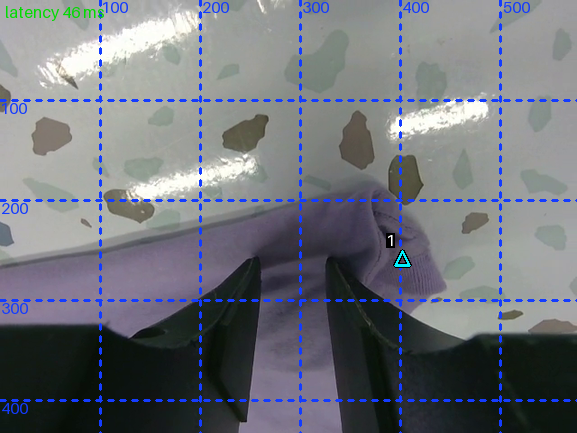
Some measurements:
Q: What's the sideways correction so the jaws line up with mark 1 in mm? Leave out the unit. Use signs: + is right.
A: 46
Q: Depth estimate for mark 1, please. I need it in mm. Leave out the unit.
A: 147
